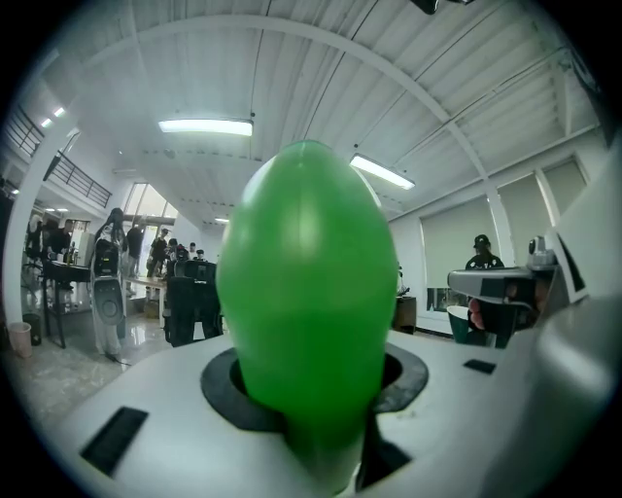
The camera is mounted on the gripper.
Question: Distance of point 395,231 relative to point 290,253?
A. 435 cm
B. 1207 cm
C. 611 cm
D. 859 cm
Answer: A.

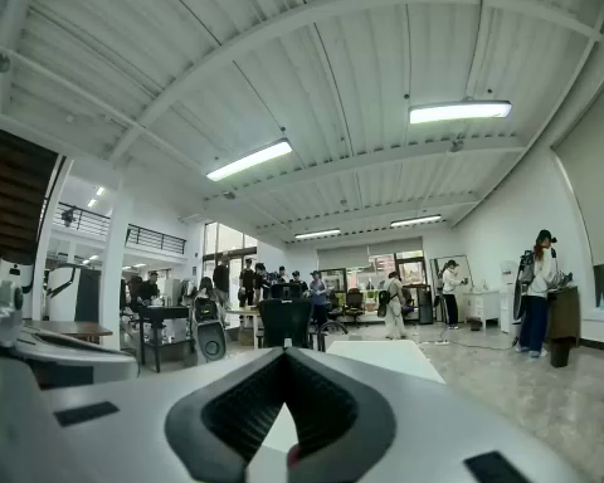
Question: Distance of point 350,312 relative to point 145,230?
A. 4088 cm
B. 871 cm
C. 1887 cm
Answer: B.

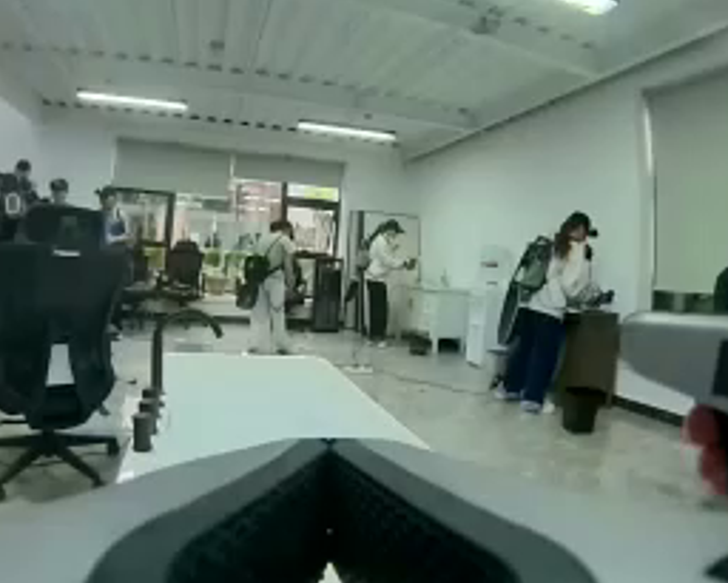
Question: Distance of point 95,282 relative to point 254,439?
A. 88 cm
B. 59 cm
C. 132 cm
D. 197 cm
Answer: A.

